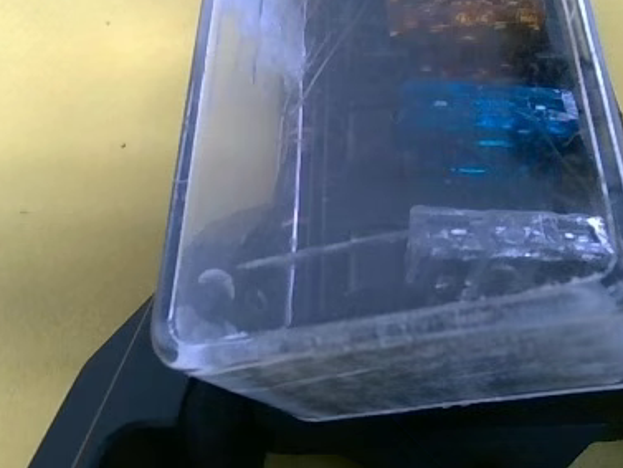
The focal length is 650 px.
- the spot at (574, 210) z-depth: 6.1 cm
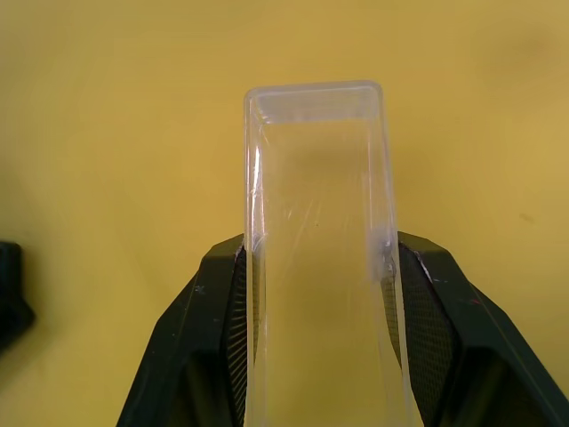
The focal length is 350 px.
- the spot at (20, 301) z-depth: 11.2 cm
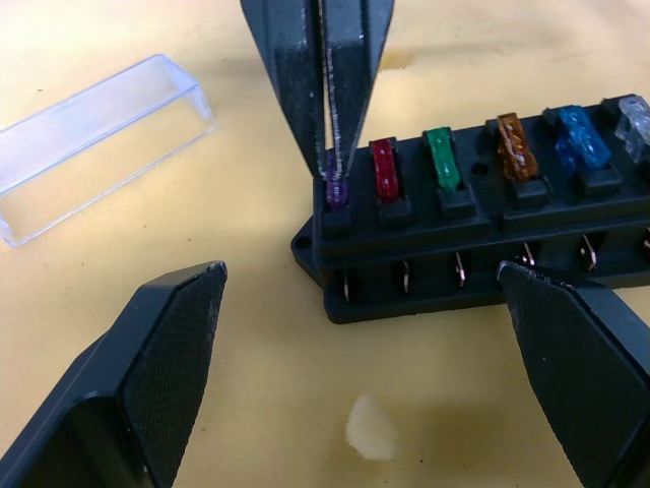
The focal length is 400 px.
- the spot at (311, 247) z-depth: 12.6 cm
